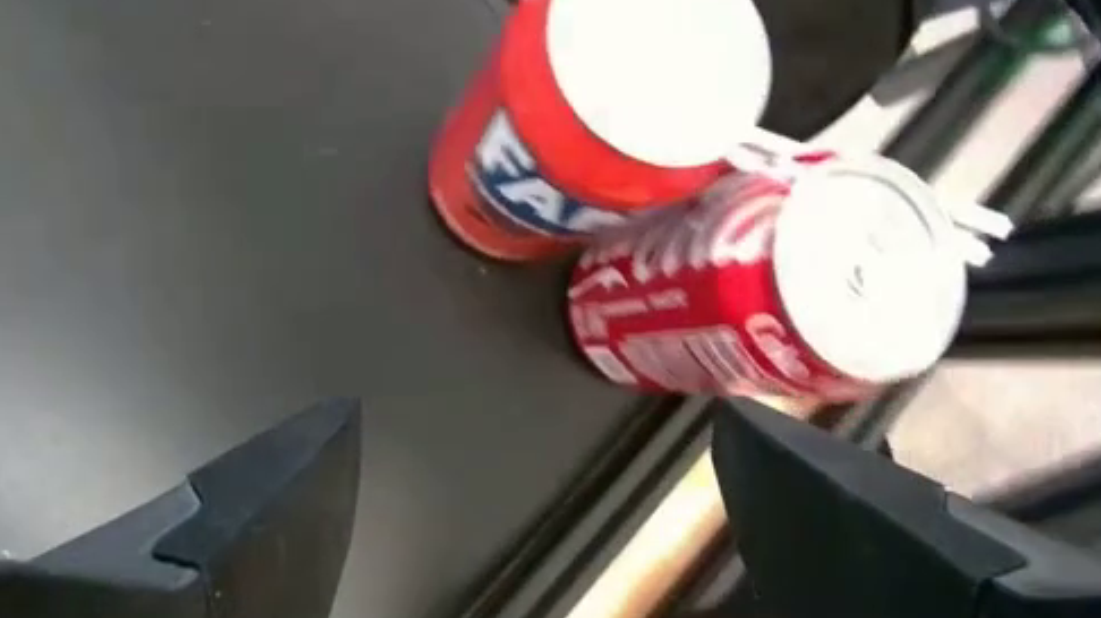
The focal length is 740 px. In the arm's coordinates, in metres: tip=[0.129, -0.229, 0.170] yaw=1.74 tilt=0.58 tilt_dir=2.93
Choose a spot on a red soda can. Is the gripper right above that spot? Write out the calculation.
Red soda can: at (603, 114)
Spot straight below the gripper: (396, 439)
Gap right in the picture ≈ 0.027 m
Gap up in the picture ≈ 0.068 m
Picture right, in the arm's axes = (cos(yaw), sin(yaw)) = (cos(1.74), sin(1.74)) = (-0.168, 0.986)
Picture up, in the arm's axes = (-sin(yaw), cos(yaw)) = (-0.986, -0.168)
Move = gap right * picture right + gap up * picture up = 0.027 * (-0.168, 0.986) + 0.068 * (-0.986, -0.168) = (-0.072, 0.015) m
New position = tip + move = (0.129, -0.229) + (-0.072, 0.015) = (0.057, -0.214) m
Length of the move = sqrt((-0.072)^2 + 0.015^2) = 0.074 m
Lined up (within 0.02 m)? 0.074 >= 0.02, so no
